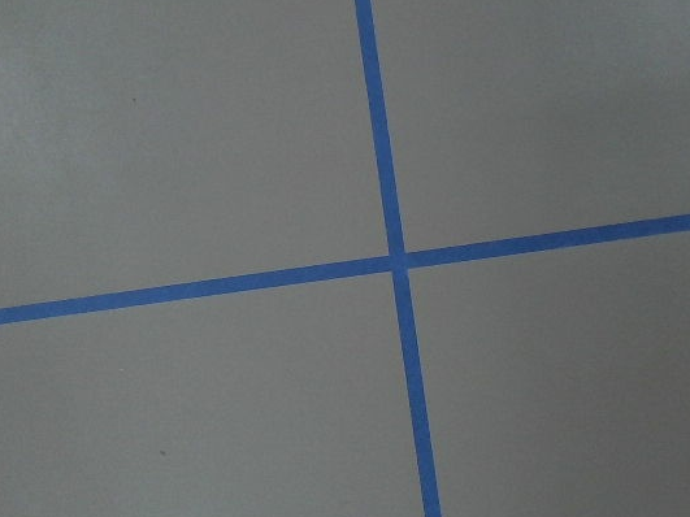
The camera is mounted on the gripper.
How far is the spot at (578,12) from the spot at (484,505)? Give it in m.
Answer: 0.309 metres
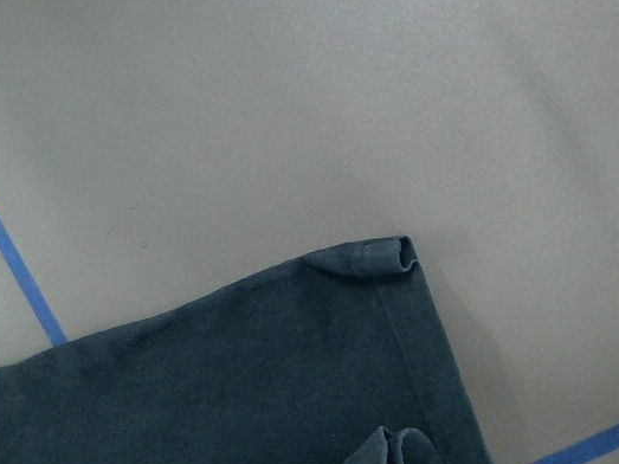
How far is the spot at (354,449) from the spot at (160,275)? Give it in m.
Answer: 0.129 metres
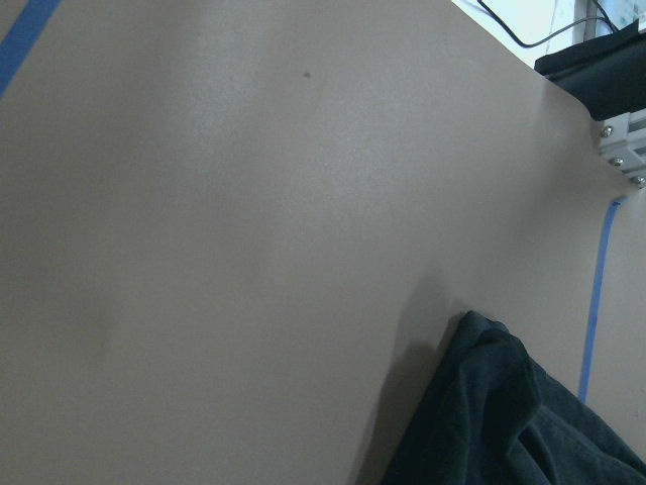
How far is the spot at (90,77) from the spot at (14,216)? Give it in m.
Answer: 0.069 metres
